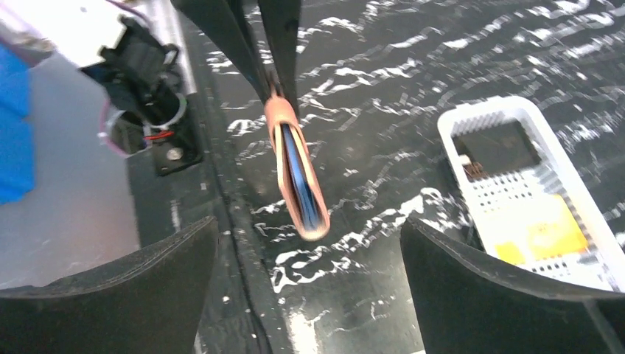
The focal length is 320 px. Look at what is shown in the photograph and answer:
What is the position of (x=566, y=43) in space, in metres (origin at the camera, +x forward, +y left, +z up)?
(0.416, -0.334, 0.180)

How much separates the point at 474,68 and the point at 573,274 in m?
0.273

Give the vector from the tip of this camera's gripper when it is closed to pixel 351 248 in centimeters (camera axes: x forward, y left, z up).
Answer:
(21.1, -4.6, -5.7)

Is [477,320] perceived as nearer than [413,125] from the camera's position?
Yes

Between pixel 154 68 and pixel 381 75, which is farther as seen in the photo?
pixel 381 75

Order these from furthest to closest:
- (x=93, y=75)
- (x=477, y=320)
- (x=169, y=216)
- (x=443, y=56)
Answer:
(x=443, y=56), (x=169, y=216), (x=93, y=75), (x=477, y=320)

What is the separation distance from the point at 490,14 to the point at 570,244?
0.338 m

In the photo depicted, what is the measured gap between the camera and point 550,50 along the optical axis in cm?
41.7

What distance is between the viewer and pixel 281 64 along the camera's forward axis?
189mm

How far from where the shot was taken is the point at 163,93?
1.400 ft

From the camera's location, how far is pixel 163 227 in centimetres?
41.0

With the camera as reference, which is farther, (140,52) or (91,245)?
(91,245)

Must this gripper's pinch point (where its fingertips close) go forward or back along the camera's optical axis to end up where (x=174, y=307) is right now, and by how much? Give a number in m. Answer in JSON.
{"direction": "back", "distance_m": 0.048}

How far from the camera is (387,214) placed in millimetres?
369

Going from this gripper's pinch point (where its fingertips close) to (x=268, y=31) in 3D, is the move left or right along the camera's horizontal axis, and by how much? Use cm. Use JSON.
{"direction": "left", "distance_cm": 2.1}

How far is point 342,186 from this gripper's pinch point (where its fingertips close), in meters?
0.246

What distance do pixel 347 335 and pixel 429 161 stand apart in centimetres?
21.7

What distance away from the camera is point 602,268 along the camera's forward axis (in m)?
0.292

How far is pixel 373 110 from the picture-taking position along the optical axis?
1.401 ft

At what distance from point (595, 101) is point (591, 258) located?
20.1 centimetres

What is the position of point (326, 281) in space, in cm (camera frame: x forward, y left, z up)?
(35.1, -1.4, -11.1)

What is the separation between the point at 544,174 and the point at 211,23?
0.361 metres

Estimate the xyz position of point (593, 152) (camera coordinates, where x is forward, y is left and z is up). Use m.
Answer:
(0.356, -0.316, 0.031)

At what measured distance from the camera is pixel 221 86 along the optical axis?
1.615 feet

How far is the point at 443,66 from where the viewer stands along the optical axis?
1.429ft

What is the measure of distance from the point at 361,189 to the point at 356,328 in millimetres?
154

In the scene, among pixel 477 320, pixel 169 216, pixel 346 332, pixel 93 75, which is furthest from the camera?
pixel 169 216
